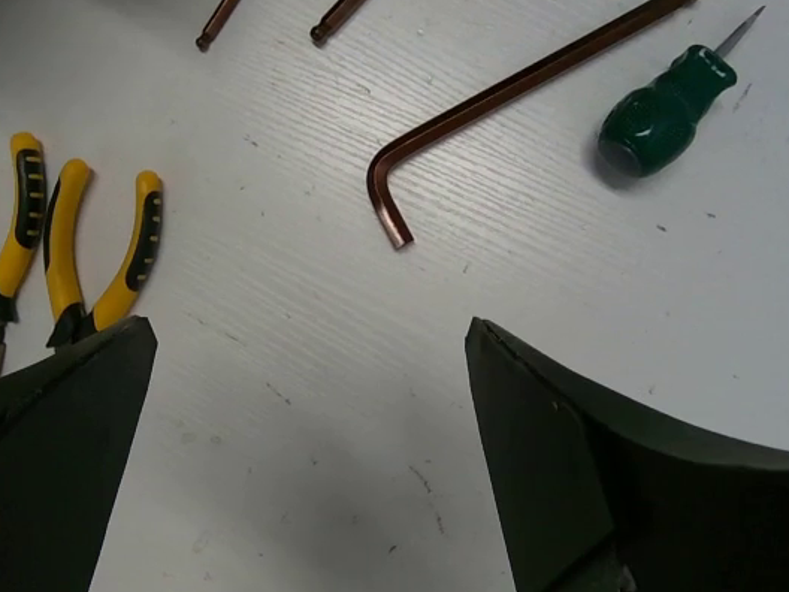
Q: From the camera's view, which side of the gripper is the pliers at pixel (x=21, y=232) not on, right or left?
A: Right
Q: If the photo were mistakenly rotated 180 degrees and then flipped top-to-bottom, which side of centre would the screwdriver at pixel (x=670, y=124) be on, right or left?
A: Left
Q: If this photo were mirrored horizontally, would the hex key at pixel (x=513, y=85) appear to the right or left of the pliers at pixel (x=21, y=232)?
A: Left
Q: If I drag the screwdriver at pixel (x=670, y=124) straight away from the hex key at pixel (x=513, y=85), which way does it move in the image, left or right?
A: Right
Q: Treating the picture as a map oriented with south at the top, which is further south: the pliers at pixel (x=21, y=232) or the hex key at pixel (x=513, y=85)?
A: The hex key
